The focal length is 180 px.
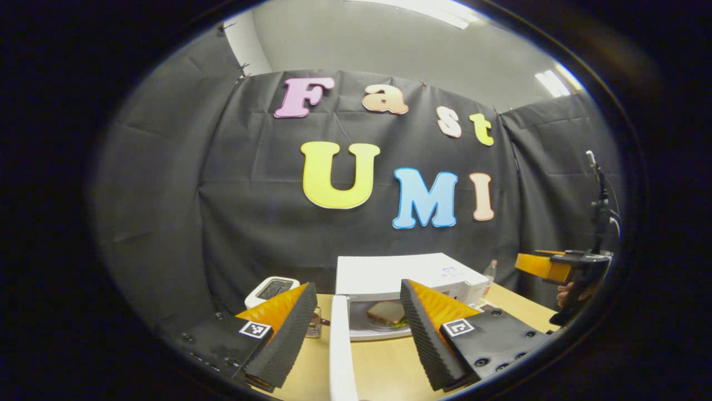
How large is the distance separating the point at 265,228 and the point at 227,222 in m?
0.187

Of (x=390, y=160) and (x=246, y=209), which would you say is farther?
(x=390, y=160)

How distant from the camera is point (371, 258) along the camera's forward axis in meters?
0.593

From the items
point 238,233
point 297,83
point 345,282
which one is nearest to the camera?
point 345,282

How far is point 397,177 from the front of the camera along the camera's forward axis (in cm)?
79.2

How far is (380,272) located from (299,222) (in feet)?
1.328

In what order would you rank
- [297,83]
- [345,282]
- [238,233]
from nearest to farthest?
[345,282] → [238,233] → [297,83]

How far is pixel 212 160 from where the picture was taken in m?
0.602

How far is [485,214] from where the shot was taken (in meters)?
0.840

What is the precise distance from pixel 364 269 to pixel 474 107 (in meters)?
1.261

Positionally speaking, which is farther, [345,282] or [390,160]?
[390,160]

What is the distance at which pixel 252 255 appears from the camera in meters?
0.643

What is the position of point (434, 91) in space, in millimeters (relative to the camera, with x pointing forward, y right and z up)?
(797, 480, 791)

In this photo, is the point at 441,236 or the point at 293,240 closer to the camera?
the point at 293,240

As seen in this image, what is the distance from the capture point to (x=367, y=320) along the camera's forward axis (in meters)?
0.494

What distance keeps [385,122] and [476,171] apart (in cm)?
61.1

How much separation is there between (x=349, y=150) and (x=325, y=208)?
0.312 m

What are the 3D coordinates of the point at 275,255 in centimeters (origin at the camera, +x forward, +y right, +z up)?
(66.7, -34.0, -24.1)

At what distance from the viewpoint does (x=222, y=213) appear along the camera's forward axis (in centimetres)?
61.3

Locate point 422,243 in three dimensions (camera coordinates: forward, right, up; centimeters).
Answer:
(81.2, 32.4, -21.2)

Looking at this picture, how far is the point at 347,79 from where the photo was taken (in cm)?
75.7

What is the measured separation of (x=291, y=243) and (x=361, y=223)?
0.314 meters

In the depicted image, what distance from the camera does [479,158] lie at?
84.3 centimetres
